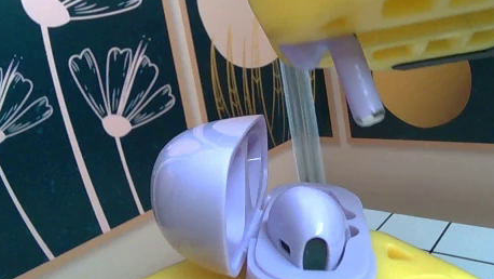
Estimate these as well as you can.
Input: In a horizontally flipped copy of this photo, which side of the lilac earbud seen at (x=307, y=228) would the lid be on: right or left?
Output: right
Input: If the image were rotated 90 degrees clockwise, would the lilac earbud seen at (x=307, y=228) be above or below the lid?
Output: below
